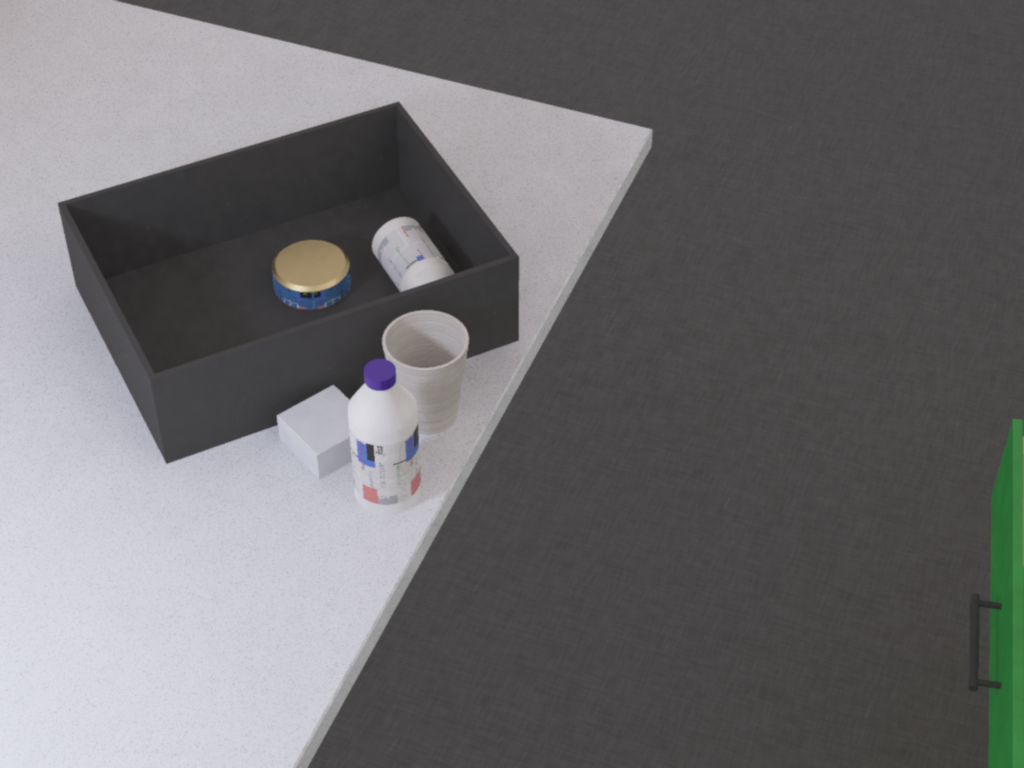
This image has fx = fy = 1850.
From the lens, the bottle at (408, 254) is about 2.0 m away.
Along the camera's viewing axis, the can at (311, 275) is 2.0 m out.
The spot at (406, 742) lies at roughly 2.5 m from the camera.
